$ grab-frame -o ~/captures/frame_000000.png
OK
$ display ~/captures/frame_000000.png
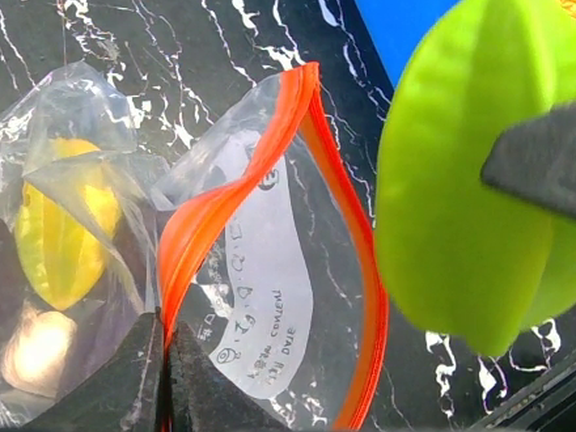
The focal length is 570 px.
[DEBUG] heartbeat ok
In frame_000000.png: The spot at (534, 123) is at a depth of 12.5 cm.
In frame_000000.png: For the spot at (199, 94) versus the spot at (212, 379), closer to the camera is the spot at (212, 379).
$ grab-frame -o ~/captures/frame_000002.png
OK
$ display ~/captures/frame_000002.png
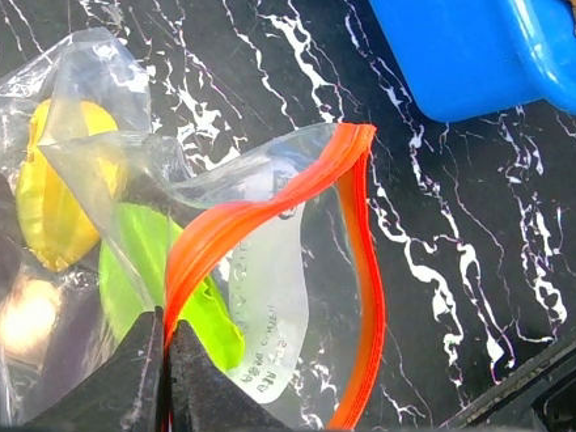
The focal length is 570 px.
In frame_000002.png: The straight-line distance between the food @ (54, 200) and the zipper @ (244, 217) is 19.5 cm.
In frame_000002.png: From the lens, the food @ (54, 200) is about 29.6 cm away.
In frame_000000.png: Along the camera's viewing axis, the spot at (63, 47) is 35.2 cm out.
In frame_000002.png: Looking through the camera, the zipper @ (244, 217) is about 14.0 cm away.
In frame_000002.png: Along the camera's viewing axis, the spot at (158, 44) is 38.0 cm out.
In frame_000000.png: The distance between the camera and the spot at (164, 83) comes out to 38.2 cm.
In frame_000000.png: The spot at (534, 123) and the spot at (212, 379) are 8.2 cm apart.
